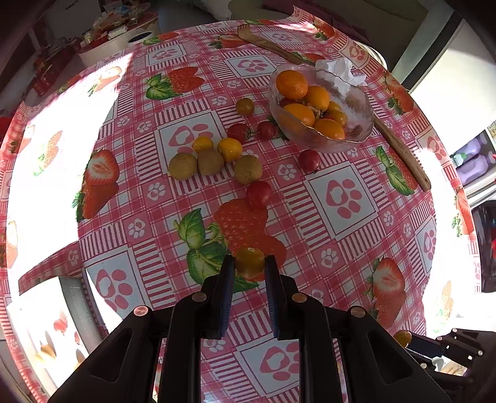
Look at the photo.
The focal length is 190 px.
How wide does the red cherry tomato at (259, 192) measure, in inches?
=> 0.9 in
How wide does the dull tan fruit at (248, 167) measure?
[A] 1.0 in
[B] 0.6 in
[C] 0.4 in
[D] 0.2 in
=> [A]
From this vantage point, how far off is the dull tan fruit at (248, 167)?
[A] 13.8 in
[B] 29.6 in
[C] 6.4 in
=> [C]
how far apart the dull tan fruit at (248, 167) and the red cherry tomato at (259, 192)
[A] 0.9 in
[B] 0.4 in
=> [A]
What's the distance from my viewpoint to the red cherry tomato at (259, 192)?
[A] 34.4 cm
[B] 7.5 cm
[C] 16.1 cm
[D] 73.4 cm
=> [C]
